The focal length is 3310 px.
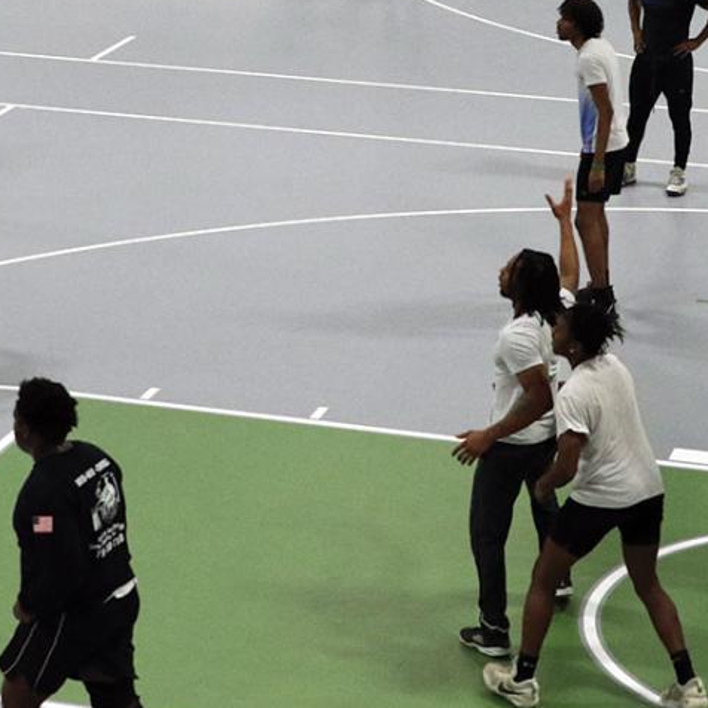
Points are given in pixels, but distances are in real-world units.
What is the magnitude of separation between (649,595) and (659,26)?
11.8 meters

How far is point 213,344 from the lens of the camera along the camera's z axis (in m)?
21.8

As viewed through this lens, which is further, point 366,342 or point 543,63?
point 543,63

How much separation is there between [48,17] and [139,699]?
70.8ft

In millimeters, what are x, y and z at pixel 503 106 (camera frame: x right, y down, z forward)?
(1356, -2246, 30029)

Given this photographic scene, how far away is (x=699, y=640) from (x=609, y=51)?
622cm

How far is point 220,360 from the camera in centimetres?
2135

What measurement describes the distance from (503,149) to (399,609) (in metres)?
12.0

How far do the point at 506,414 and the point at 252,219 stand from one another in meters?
10.8

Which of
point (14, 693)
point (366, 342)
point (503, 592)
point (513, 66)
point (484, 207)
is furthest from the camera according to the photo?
point (513, 66)

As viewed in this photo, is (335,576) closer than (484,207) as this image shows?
Yes

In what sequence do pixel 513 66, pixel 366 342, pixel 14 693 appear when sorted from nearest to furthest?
pixel 14 693
pixel 366 342
pixel 513 66

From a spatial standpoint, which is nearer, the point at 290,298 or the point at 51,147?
the point at 290,298

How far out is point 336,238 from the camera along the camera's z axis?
81.8 ft

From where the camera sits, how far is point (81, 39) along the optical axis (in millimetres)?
33286

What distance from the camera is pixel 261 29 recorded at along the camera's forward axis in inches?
1329

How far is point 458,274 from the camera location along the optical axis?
23.8 meters

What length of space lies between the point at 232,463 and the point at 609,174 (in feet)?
14.0

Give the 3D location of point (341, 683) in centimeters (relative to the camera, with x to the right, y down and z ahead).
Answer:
(-6, 153, 1543)

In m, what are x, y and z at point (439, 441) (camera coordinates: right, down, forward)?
(0.50, 0.51, 19.55)

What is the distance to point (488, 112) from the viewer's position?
97.6ft

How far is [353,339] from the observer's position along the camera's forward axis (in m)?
21.9

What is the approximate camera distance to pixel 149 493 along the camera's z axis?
60.5ft
